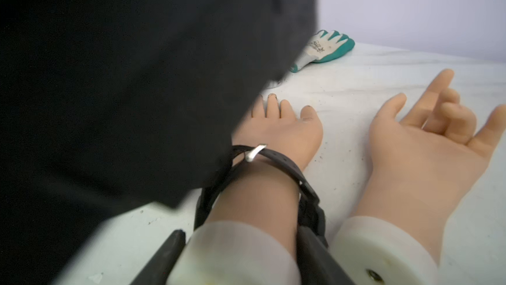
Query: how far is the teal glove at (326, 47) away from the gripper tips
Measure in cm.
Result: The gap between the jaw tips and the teal glove at (326, 47) is about 44 centimetres.
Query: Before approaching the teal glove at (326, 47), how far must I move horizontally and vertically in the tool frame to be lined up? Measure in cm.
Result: To line the gripper up with the teal glove at (326, 47) in its own frame, it should move 19 centimetres right and 4 centimetres up.
